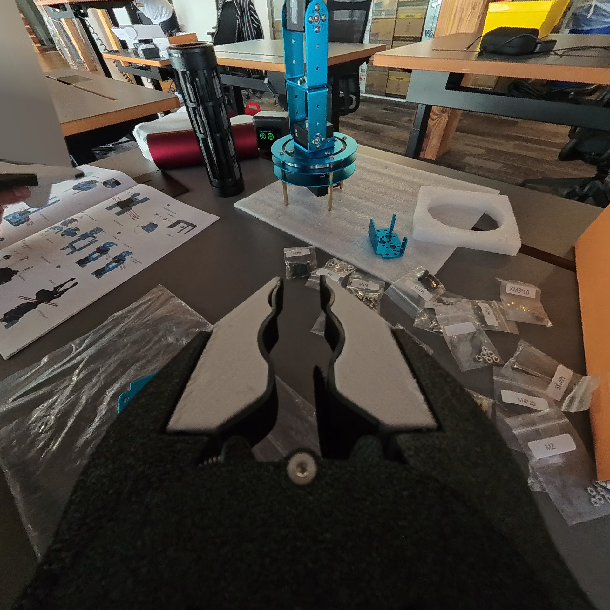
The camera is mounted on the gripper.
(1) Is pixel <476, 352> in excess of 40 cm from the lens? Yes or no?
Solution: No.
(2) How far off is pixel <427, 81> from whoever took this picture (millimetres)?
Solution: Approximately 932 mm.
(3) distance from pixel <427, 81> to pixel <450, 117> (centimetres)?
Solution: Approximately 146.4 cm.
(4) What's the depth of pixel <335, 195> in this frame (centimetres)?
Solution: Approximately 41.4 cm.
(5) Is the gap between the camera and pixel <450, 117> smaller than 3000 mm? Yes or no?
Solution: Yes.
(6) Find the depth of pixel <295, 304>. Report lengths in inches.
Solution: Approximately 10.9 in.
